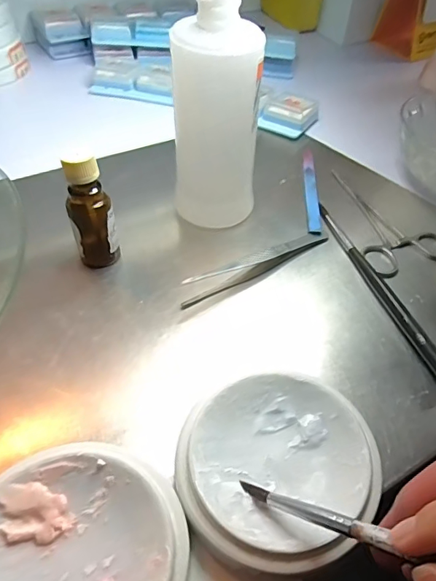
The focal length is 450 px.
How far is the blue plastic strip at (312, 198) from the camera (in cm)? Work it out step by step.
Endpoints: (306, 153), (315, 235)
Real size ~ 6.7 cm
Size in pixels = sqrt((315 - 306)**2 + (235 - 153)**2) = 82 px
Distance = focal length * real size / size in pixels = 450 * 6.7 / 82 = 36.8 cm
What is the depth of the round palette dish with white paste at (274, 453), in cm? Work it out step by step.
Endpoints: (173, 473), (382, 473)
Real size ~ 9.5 cm
Size in pixels = 382 - 173 = 209 px
Distance = focal length * real size / size in pixels = 450 * 9.5 / 209 = 20.5 cm
